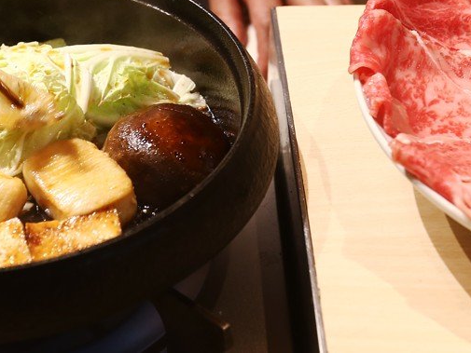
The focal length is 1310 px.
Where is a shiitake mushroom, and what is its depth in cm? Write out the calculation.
Pixel: (166, 150)
Endpoints: (113, 158), (227, 138)
Apparent size = √((227 - 113)² + (158 - 138)²) = 116 px
Actual size ≈ 5.5 cm
Depth = focal length · actual size / apparent size = 1310 · 5.5 / 116 = 62.1 cm
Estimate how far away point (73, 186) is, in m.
0.610
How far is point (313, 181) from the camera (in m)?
0.653
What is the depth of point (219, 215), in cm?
57.5
